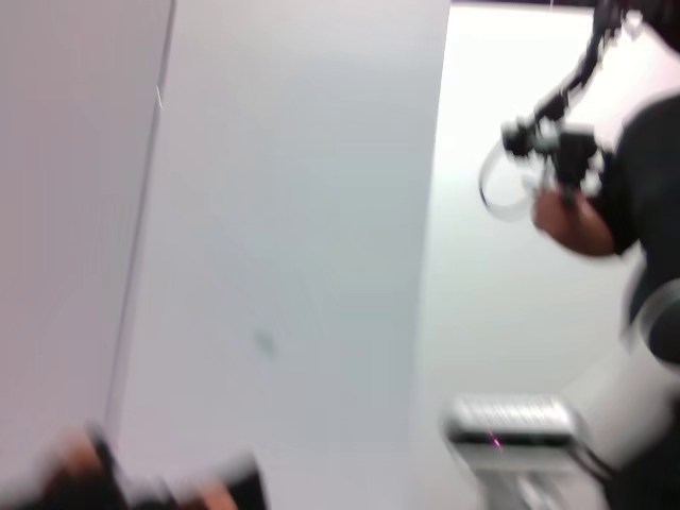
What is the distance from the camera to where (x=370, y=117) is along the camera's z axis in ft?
2.901

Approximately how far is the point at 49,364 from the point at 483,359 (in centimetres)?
136.0

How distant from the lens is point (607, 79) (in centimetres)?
192.6

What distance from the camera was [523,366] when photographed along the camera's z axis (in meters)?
1.839

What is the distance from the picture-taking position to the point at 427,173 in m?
0.870

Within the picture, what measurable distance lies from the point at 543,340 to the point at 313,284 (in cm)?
118.2

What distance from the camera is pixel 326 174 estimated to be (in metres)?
0.878

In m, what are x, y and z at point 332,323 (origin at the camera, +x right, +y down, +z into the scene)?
(-0.001, 0.086, 0.852)

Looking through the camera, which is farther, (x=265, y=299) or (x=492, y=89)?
(x=492, y=89)

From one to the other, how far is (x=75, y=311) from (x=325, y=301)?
1.008 feet

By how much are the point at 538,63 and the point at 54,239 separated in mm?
1623

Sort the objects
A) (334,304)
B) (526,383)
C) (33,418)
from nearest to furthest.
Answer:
1. (33,418)
2. (334,304)
3. (526,383)

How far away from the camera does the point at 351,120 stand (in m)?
0.885

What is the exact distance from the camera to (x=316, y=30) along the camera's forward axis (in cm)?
90.5

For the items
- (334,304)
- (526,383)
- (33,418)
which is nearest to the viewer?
(33,418)

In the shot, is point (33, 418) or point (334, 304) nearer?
point (33, 418)

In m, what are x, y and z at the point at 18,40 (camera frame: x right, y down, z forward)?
(-0.317, -0.219, 0.658)

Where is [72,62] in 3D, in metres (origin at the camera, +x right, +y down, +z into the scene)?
(-0.294, -0.222, 0.740)

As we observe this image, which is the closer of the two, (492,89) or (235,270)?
(235,270)

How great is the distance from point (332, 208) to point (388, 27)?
266mm

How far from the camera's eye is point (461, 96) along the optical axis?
196.5 cm

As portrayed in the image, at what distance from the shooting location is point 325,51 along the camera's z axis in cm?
90.0

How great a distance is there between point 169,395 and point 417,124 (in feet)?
1.607
